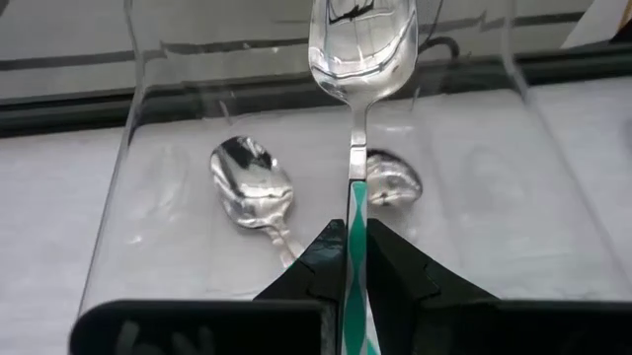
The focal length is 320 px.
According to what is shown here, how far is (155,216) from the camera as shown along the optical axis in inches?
7.80

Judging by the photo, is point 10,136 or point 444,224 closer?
point 444,224

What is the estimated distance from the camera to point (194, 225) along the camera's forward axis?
0.20 m

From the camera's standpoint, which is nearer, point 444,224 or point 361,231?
point 361,231

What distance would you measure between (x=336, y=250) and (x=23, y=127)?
273mm

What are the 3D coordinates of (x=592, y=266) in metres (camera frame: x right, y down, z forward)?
(0.156, 0.049, 0.180)

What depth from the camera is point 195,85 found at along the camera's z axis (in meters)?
0.23

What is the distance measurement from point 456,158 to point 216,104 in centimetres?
17.2

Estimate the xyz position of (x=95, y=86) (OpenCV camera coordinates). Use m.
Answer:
(-0.170, -0.071, 0.241)

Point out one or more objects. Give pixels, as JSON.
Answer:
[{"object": "held spoon", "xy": [357, 117]}]

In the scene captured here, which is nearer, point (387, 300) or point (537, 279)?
point (387, 300)

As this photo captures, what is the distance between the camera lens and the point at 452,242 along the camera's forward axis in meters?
0.19

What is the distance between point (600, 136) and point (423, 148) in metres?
0.13

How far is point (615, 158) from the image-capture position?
21.4 centimetres

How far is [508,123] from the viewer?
230 mm

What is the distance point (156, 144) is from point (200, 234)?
80 millimetres

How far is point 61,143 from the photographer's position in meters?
0.23

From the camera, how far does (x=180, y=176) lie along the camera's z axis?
212 mm
